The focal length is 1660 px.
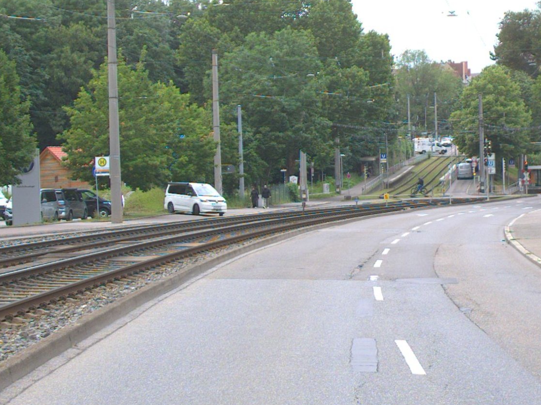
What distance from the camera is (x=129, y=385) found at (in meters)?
12.5

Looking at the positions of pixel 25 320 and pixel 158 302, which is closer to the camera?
pixel 25 320

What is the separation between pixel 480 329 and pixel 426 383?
5.49 metres

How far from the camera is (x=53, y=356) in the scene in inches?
542

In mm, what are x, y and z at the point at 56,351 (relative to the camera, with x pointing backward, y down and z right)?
(-13838, 1234, -1783)

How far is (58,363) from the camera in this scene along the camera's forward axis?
13915 millimetres

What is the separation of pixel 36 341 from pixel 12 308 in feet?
19.9

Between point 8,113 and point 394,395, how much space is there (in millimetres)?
61793

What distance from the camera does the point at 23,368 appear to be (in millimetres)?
12569

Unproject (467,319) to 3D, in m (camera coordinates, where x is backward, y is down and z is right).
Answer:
(-19.92, 1.40, 2.38)

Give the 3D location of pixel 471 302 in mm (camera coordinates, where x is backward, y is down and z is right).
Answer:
(-22767, 1370, 2763)

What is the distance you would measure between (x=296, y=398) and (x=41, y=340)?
4491 millimetres

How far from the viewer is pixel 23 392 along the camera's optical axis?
11.9m

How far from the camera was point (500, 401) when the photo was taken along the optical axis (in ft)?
38.6

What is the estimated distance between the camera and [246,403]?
1155cm

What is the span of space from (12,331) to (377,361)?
5.02m

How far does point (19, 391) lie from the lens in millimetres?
12068

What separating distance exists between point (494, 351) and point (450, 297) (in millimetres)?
8311

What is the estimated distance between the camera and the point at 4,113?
72.2m
